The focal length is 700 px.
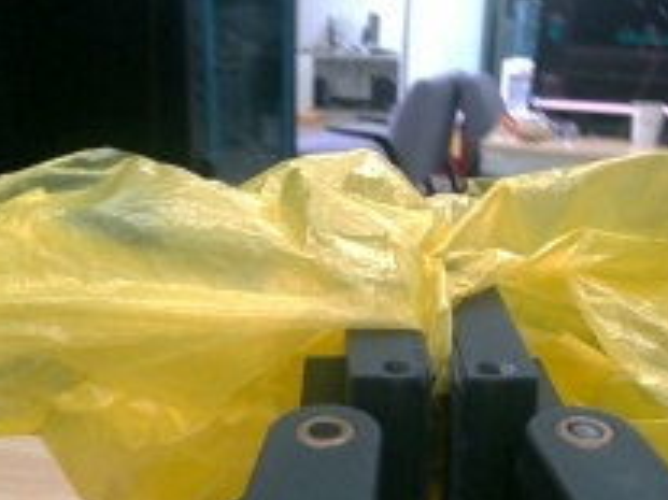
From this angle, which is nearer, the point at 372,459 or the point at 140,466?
the point at 372,459

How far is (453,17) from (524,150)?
3.23m

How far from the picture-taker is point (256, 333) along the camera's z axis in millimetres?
97

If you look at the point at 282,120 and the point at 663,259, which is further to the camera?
the point at 282,120

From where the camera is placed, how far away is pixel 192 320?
0.10m

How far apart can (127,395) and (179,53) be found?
1436 millimetres

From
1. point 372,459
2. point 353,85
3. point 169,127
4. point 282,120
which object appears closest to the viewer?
point 372,459

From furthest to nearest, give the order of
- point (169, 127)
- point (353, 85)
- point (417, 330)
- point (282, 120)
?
point (353, 85)
point (282, 120)
point (169, 127)
point (417, 330)

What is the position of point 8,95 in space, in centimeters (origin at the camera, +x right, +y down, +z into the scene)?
(-64.0, -30.4, 141.0)

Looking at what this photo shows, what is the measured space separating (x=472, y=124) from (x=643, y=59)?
1.92 meters

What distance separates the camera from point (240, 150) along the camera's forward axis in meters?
1.76

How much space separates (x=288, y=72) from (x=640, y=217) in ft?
6.29

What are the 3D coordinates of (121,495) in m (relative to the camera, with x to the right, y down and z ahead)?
(-0.034, 0.040, 0.112)

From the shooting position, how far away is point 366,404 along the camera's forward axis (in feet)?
0.26

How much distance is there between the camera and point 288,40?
1.95 metres

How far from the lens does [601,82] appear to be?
5.829 ft

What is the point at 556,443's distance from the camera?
6.8cm

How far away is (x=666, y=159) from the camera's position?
0.469 ft

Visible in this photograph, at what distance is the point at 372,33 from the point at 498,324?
4840 mm

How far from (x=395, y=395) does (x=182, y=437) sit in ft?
0.14

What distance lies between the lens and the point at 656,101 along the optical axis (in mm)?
1741

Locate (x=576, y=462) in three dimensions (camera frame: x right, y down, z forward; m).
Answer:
(0.023, 0.020, 0.064)

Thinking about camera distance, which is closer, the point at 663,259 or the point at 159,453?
the point at 159,453
